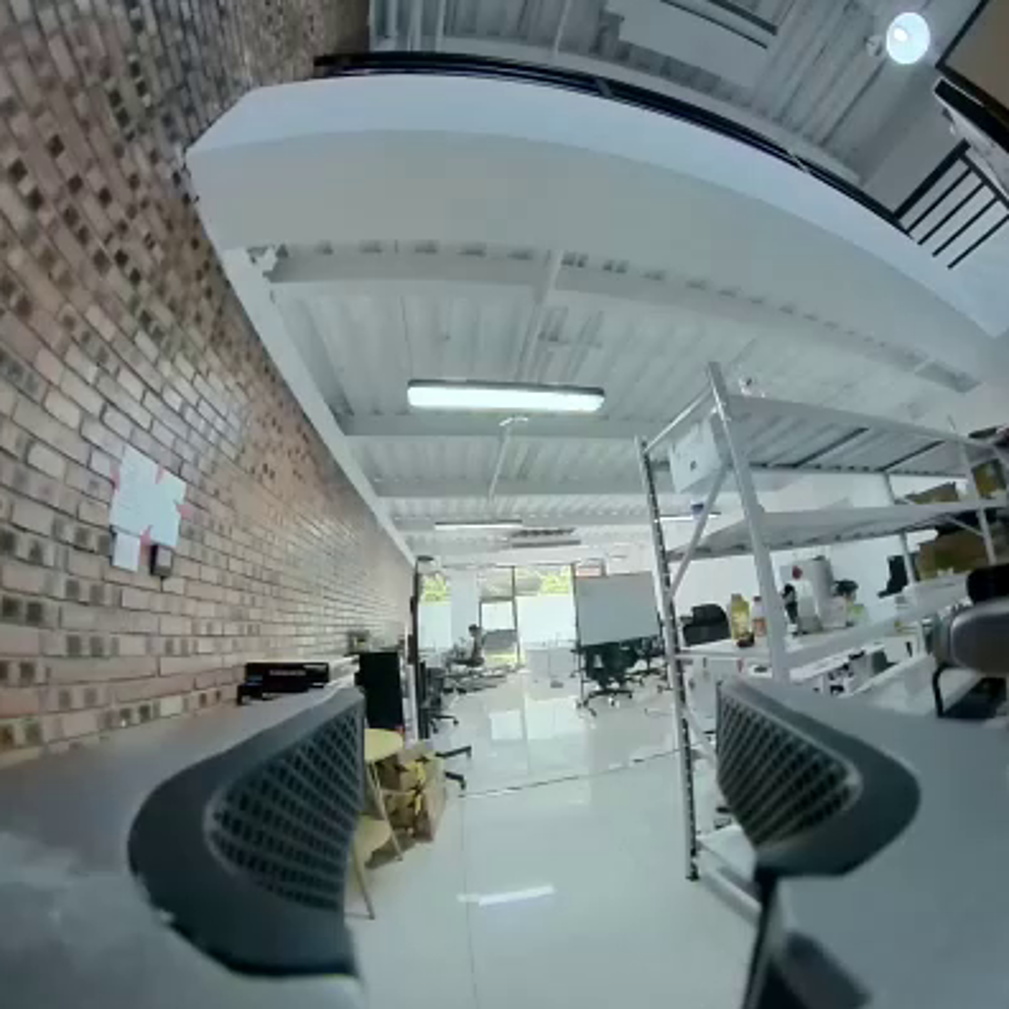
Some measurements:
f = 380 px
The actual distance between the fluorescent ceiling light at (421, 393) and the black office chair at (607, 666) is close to 423.4 cm.
